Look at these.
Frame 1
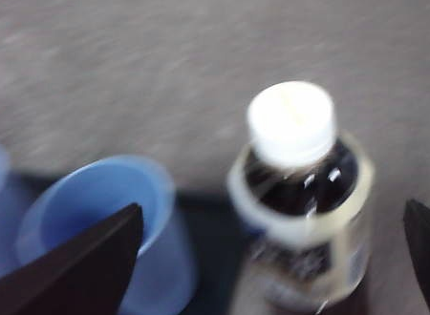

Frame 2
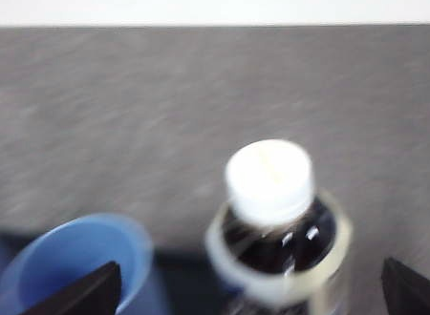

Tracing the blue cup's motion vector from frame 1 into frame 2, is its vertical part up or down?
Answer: down
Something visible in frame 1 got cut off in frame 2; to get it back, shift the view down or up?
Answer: down
